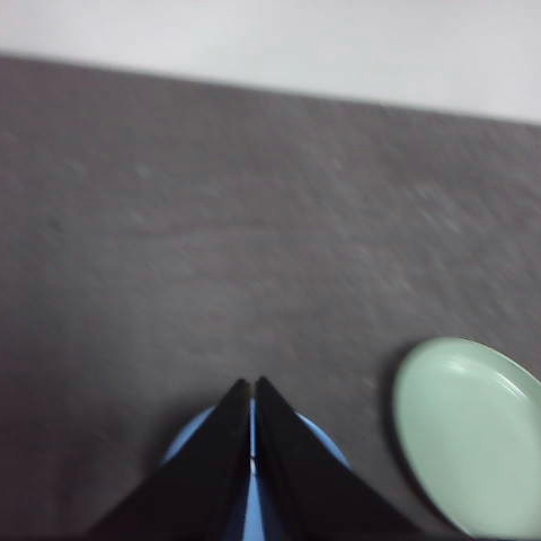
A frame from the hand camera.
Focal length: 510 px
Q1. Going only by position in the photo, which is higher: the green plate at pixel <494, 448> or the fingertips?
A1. In the photo, the fingertips appear higher than the green plate at pixel <494, 448>.

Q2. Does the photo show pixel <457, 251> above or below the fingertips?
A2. In the photo, pixel <457, 251> is above the fingertips.

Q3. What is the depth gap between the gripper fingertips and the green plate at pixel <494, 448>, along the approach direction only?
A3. 28.5 centimetres along the approach axis.

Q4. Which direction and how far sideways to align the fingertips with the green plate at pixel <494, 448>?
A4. 22.2 centimetres right, approximately.

